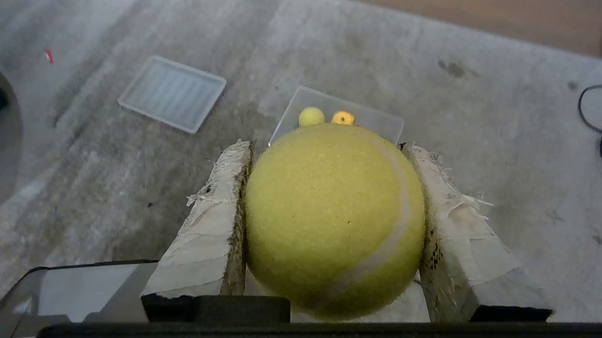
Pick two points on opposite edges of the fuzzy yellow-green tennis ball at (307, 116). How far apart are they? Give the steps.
True size ≈ 6.0 cm
Edge pixels: (298, 118), (323, 113)
Size in pixels = √((323 - 298)² + (118 - 113)²) = 25 px
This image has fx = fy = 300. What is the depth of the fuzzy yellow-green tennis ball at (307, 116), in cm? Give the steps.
Depth = focal length · true size / size in pixels = 300 · 6.0 / 25 = 72.0 cm
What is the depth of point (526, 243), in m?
0.636
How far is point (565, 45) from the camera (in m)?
0.801
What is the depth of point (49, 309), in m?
0.433
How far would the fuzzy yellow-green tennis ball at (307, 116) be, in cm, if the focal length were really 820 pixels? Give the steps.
Depth = focal length · true size / size in pixels = 820 · 6.0 / 25 = 196.8 cm
